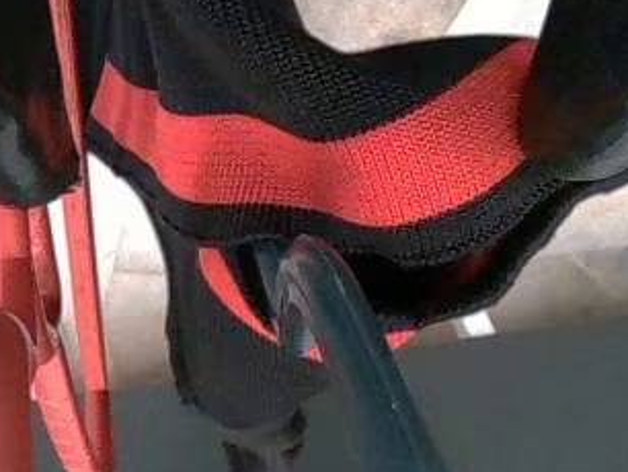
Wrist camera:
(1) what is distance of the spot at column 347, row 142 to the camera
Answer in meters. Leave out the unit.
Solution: 0.110
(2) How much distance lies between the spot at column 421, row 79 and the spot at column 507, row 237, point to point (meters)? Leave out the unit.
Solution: 0.025
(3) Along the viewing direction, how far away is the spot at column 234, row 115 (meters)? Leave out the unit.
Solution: 0.119
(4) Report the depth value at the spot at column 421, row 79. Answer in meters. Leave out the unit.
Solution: 0.107
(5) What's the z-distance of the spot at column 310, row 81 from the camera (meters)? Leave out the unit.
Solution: 0.109
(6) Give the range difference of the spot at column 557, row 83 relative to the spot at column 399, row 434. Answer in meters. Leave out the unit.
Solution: 0.022
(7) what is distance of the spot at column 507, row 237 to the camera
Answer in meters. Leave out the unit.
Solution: 0.115
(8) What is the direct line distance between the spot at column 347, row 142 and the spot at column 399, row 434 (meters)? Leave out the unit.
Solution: 0.050
